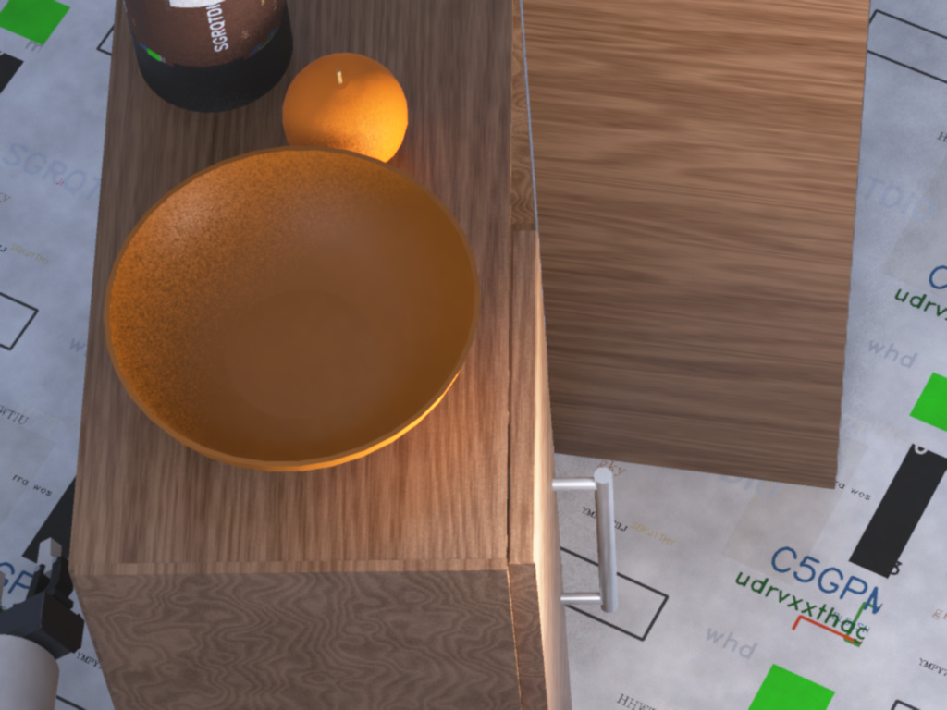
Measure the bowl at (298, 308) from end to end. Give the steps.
True span ≈ 19.4 cm
Edge pixels: (104, 308), (479, 308)
Span in the image = 479 - 104 = 375 px
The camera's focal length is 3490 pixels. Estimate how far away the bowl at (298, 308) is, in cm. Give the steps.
Distance = focal length · true span / span in the image = 3490 · 19.4 / 375 = 180.5 cm
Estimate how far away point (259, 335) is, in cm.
185.4
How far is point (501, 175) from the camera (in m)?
1.903
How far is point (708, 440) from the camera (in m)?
2.460
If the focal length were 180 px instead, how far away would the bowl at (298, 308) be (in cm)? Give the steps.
Distance = focal length · true span / span in the image = 180 · 19.4 / 375 = 9.3 cm
